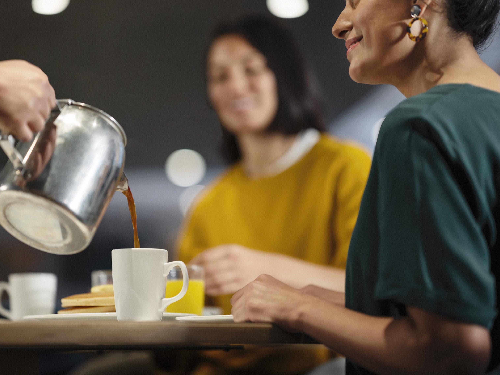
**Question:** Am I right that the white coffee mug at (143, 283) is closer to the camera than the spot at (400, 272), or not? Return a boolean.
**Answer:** False

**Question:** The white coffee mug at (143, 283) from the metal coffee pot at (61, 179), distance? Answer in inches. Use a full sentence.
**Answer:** The estimated distance from the metal coffee pot at (61, 179) to the white coffee mug at (143, 283) is 8.6 in.

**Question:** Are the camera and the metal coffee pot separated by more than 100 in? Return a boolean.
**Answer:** False

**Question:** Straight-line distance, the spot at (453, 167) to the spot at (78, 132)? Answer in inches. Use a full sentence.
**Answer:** Taking depth into account, the spot at (453, 167) and the spot at (78, 132) are 18.9 in apart.

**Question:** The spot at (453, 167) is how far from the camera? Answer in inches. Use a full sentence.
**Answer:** The depth at the spot at (453, 167) is 37.8 in.

